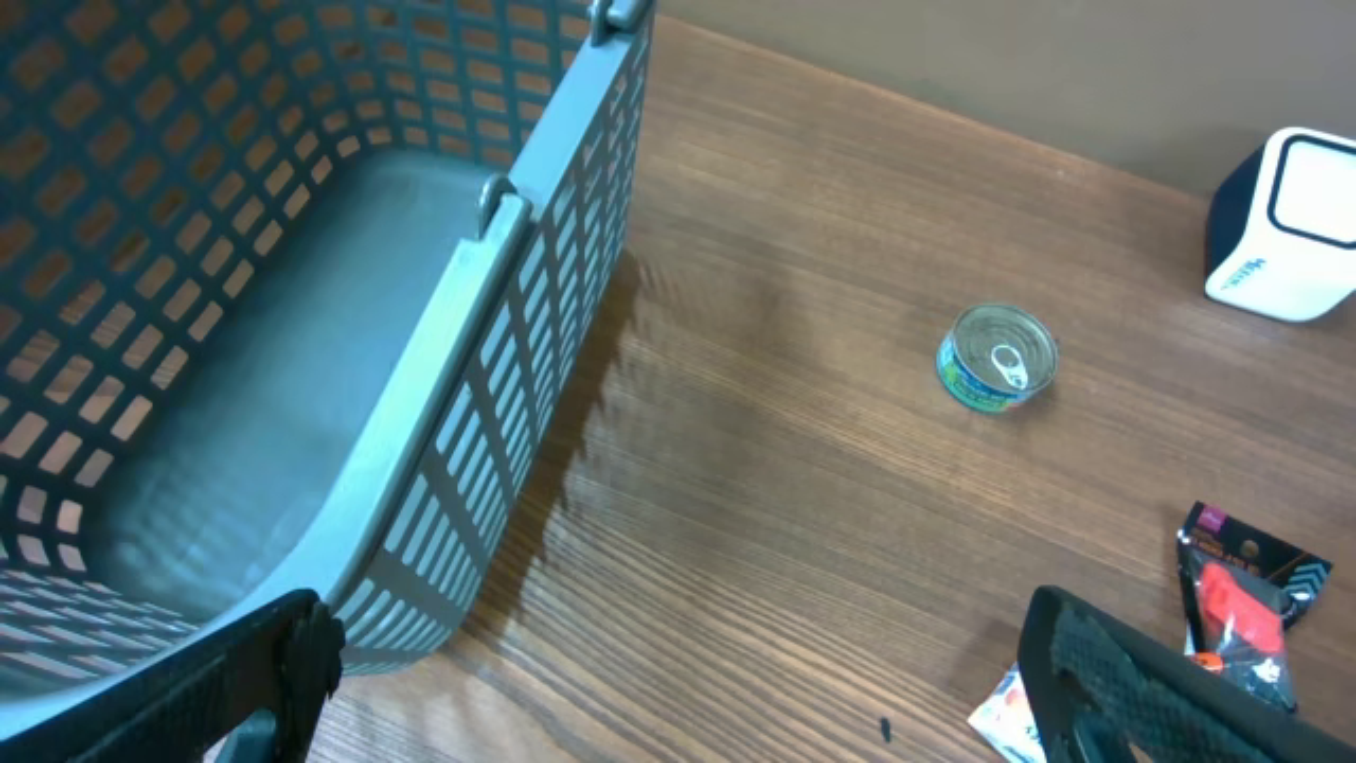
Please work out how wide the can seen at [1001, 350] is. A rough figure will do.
approx. 7 cm
